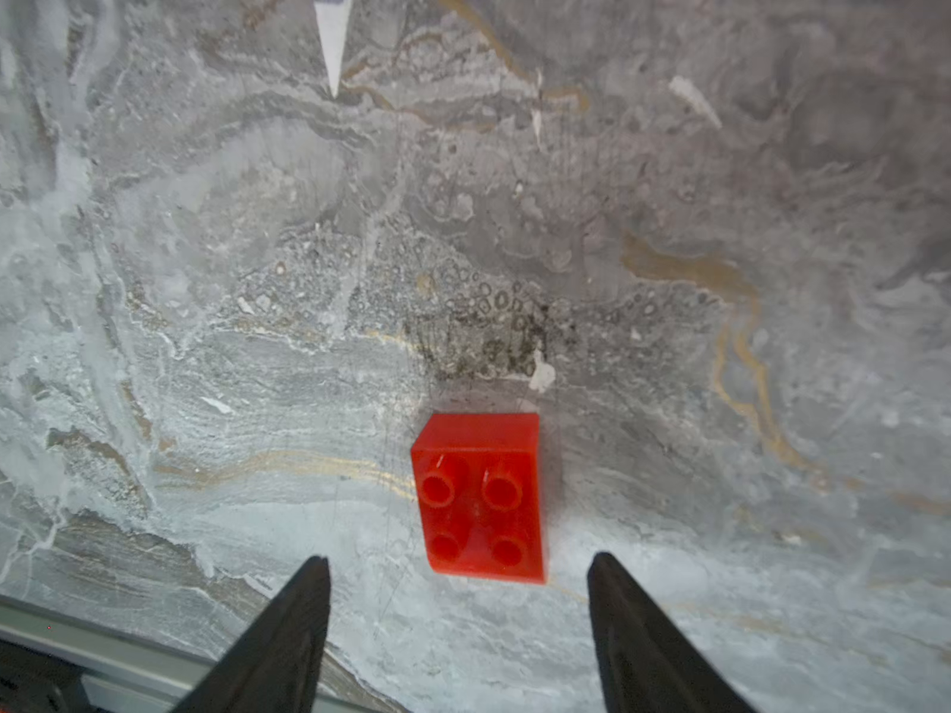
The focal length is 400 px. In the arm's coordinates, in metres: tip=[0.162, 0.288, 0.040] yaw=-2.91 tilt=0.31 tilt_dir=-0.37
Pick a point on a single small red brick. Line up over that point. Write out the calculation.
Single small red brick: at (479, 501)
Where the gripper would land: (478, 540)
Error right in the image: about 0.000 m
Error up in the image: about 0.011 m
Image right, in the arm's axes = (cos(yaw), sin(yaw)) = (cos(-2.91), sin(-2.91)) = (-0.973, -0.230)
Image up, in the arm's axes = (-sin(yaw), cos(yaw)) = (0.230, -0.973)
Move = error right * image right + error up * image up = 0.000 * (-0.973, -0.230) + 0.011 * (0.230, -0.973) = (0.003, -0.011) m
New position = tip + move = (0.162, 0.288) + (0.003, -0.011) = (0.165, 0.277) m
Length of the move = sqrt(0.003^2 + (-0.011)^2) = 0.011 m
Lined up before the move (within 0.02 m)? 0.011 < 0.02, so yes
